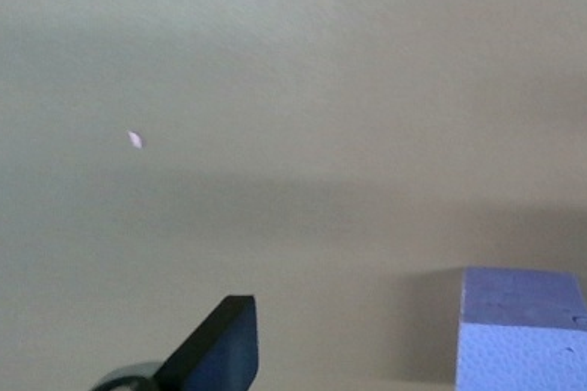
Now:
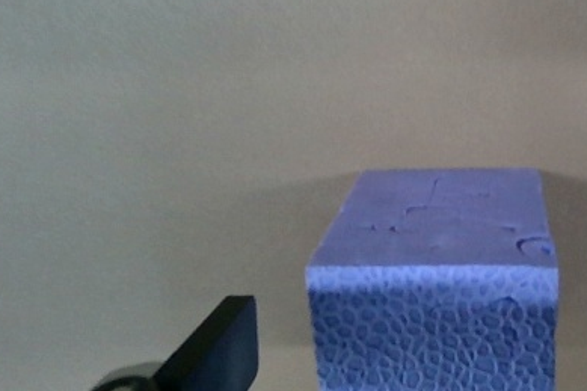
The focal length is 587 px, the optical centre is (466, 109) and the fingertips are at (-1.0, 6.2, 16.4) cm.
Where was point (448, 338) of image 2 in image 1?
[534, 369]
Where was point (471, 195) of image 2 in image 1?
[538, 287]
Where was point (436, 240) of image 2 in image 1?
[527, 313]
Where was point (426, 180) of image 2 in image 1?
[507, 275]
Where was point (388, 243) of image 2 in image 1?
[501, 313]
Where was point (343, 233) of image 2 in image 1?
[472, 305]
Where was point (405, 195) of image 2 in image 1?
[498, 285]
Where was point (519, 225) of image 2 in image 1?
[571, 308]
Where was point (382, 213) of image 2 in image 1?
[490, 295]
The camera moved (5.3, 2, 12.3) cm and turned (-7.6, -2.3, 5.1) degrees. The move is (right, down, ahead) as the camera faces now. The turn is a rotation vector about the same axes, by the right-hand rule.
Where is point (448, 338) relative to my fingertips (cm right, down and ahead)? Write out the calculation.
Match in image 1: (534, 369)
Lens distortion: small
With the camera's turn undone = (534, 369) rotated by (7.6, 2.3, -5.1) degrees = (573, 274)
Shift in x = 573 - 448 = 125 px
Pixels from centre = 573 - 466 = 107 px
Depth = (focal length * move right - pixels from centre * move ahead) / shift = (587 * 5.3 - 107 * 12.3) / 125 = (3111.1 - 1316.1) / 125 = 1795 / 125 = 14.4 cm
Right of the camera = (x - centre x) * depth / focal length = (448 - 466) * 14.4 / 587 = -0.4 cm
Down from the camera = (y - centre y) * depth / focal length = (338 - 109) * 14.4 / 587 = 5.6 cm
Offset = (right, down, depth) - fingertips = (-0.4, 5.6, 14.4) - (-1.0, 6.2, 16.4) = (0.6, -0.6, -2.0) cm
Would closing now pinch that exact spot? yes
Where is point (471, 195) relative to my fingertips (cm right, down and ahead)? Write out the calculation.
Match in image 1: (538, 287)
Lens distortion: small
With the camera's turn undone = (538, 287) rotated by (7.6, 2.3, -5.1) degrees = (571, 198)
Shift in x = 571 - 471 = 100 px
Pixels from centre = 571 - 466 = 105 px
Depth = (focal length * move right - pixels from centre * move ahead) / shift = (587 * 5.3 - 105 * 12.3) / 100 = (3111.1 - 1291.5) / 100 = 1819.6 / 100 = 18.2 cm
Right of the camera = (x - centre x) * depth / focal length = (471 - 466) * 18.2 / 587 = 0.2 cm
Down from the camera = (y - centre y) * depth / focal length = (195 - 109) * 18.2 / 587 = 2.7 cm
Offset = (right, down, depth) - fingertips = (0.2, 2.7, 18.2) - (-1.0, 6.2, 16.4) = (1.2, -3.5, 1.8) cm
Would closing now pinch that exact spot? no
